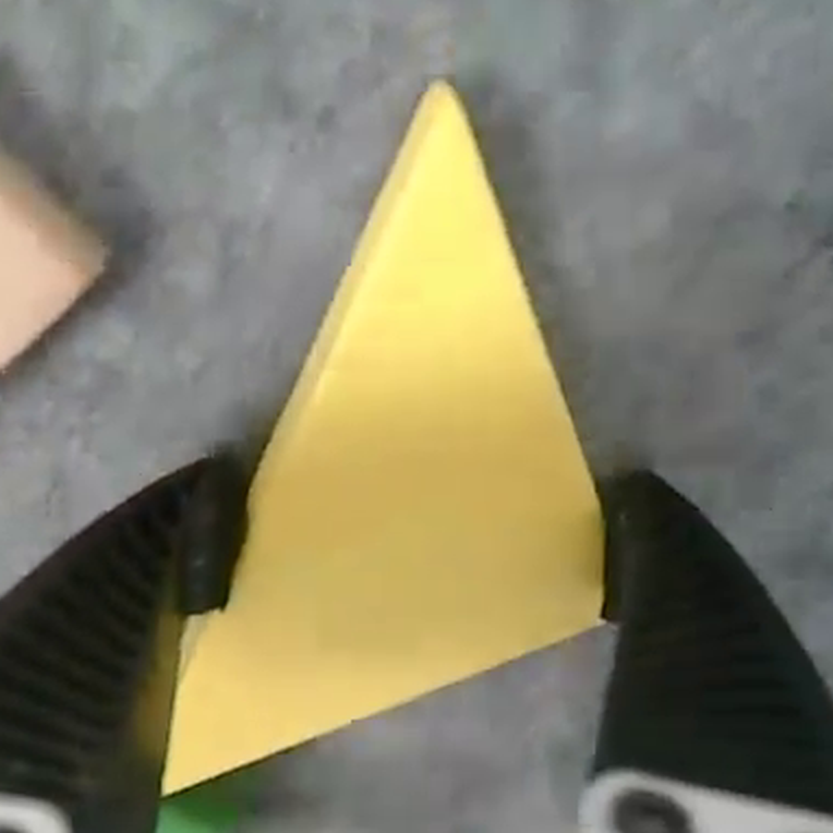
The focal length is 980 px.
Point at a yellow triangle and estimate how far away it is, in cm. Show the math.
Pixel: (426, 548)
Opposite edges: (277, 427), (600, 552)
Apparent size = sqrt((600 - 277)^2 + (552 - 427)^2) = 346 px
Physical size: about 4.0 cm
Depth = focal length * physical size / apparent size = 980 * 4.0 / 346 = 11.3 cm
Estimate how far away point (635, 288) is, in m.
0.103
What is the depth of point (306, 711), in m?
0.121
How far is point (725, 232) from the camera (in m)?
0.100
